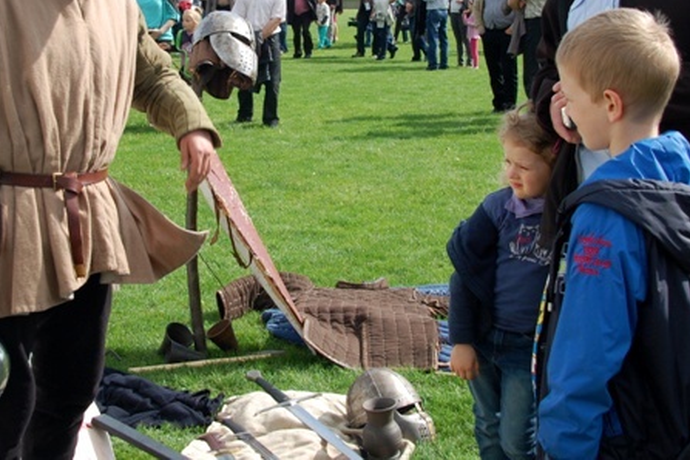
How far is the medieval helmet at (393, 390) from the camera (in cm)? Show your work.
Endpoints: (346, 420), (432, 420)
Actual size: about 32.5 cm
Size in the image = 432 - 346 = 86 px
Focal length: about 1050 px
Depth = focal length * actual size / size in the image = 1050 * 32.5 / 86 = 396.8 cm
